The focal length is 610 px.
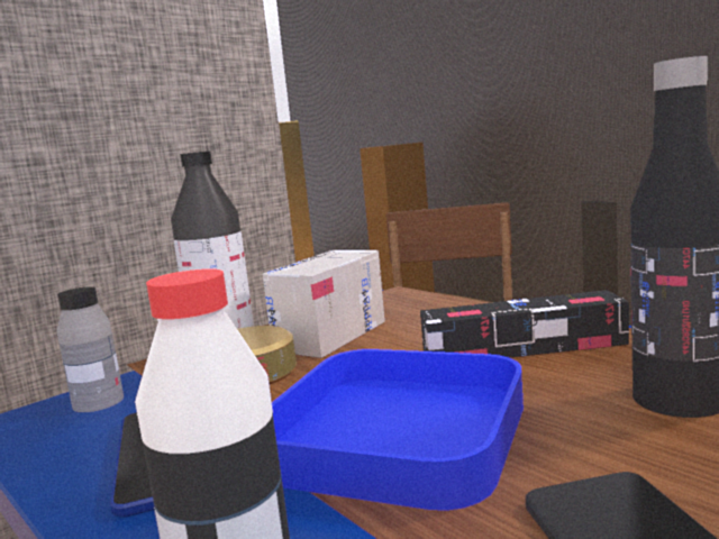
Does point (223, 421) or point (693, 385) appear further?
point (693, 385)

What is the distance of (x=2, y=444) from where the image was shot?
1.556 ft

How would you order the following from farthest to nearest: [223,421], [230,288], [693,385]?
[230,288] > [693,385] > [223,421]

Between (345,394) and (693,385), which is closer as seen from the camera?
(693,385)

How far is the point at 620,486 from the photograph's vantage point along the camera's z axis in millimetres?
324

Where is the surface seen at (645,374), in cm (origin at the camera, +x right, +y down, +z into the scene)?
(19.6, 7.2, 42.0)

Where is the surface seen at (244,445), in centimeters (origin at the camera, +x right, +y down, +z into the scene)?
(-4.5, 6.8, 23.8)

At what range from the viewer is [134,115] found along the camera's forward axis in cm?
80.6

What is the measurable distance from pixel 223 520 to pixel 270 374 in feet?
0.98

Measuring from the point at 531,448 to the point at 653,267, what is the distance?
0.465 feet

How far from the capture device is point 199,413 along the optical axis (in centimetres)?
22.8

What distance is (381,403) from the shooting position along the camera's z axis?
470 mm

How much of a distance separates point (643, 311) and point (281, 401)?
256 mm

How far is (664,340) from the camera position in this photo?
0.40m

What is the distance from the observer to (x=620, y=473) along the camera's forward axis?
336mm

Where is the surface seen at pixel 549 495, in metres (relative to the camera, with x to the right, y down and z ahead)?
(0.100, 0.119, 0.322)

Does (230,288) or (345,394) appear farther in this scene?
(230,288)

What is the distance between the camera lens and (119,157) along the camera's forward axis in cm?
79.8

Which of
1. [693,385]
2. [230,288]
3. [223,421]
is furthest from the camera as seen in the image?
[230,288]

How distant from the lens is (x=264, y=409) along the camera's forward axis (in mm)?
248

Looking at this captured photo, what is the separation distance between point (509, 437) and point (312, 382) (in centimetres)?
15.8

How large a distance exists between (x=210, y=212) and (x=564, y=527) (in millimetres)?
427

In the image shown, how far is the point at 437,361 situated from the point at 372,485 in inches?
6.47
